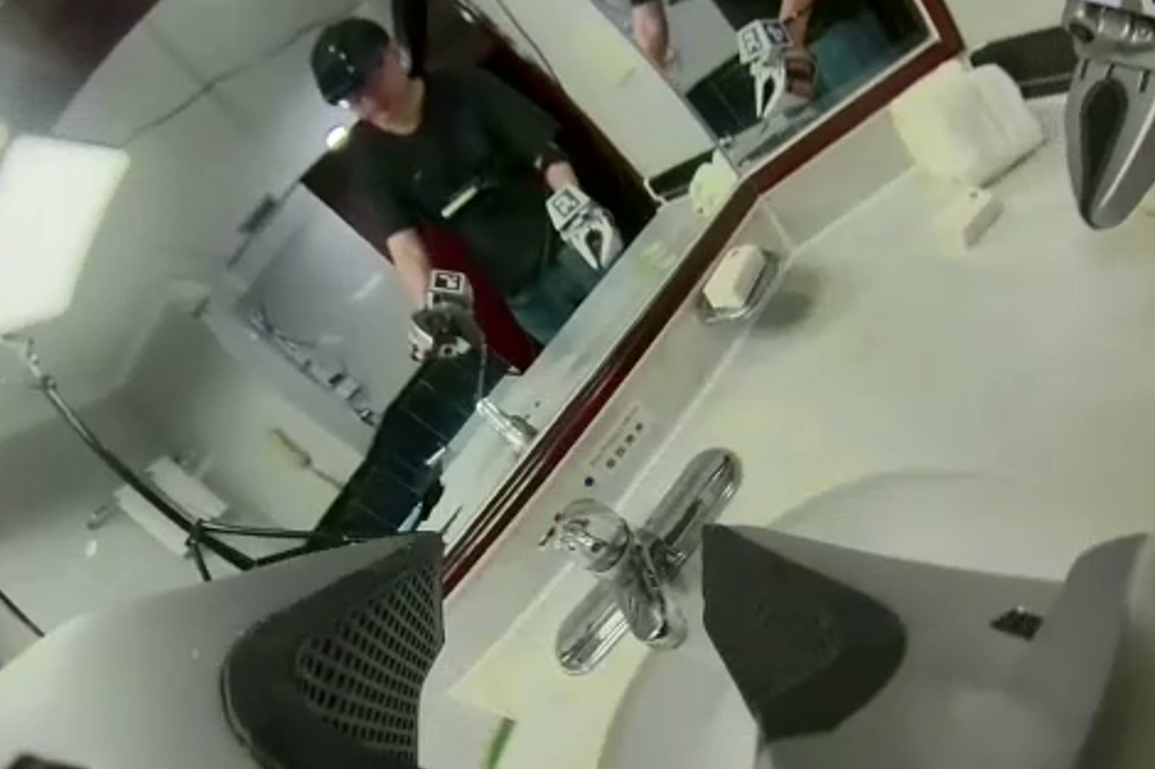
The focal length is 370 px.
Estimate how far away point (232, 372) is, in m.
1.337
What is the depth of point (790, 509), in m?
0.270
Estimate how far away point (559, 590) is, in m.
0.381
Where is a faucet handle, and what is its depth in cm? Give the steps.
Location: (593, 531)
Opposite edges: (563, 515), (623, 555)
Size in pixels = sqrt((623 - 563)^2 + (555 - 515)^2) = 72 px
True size: about 5.9 cm
Distance = focal length * true size / size in pixels = 370 * 5.9 / 72 = 30.3 cm
